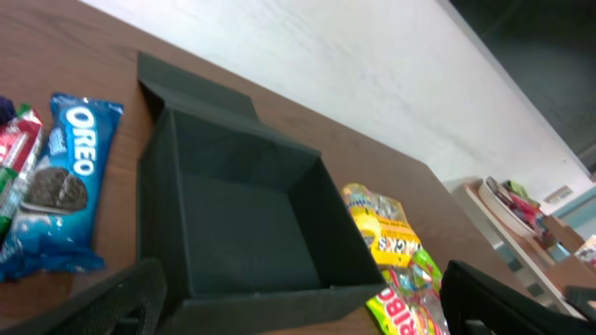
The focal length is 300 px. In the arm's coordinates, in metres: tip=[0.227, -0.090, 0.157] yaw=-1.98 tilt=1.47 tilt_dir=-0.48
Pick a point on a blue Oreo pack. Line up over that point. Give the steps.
Blue Oreo pack: at (48, 238)
Going straight down, the gripper lands: below the picture
Error right in the picture ≈ -0.089 m
Error up in the picture ≈ 0.065 m
Picture right, in the arm's axes = (cos(yaw), sin(yaw)) = (cos(-1.98), sin(-1.98)) = (-0.398, -0.917)
Picture up, in the arm's axes = (-sin(yaw), cos(yaw)) = (0.917, -0.398)
Move = error right * picture right + error up * picture up = -0.089 * (-0.398, -0.917) + 0.065 * (0.917, -0.398) = (0.095, 0.056) m
Target = tip + move = (0.227, -0.090) + (0.095, 0.056) = (0.322, -0.034) m
Distance to move = sqrt(0.095^2 + 0.056^2) = 0.110 m
Lined up before moving (within 0.02 m)? 0.110 >= 0.02, so no
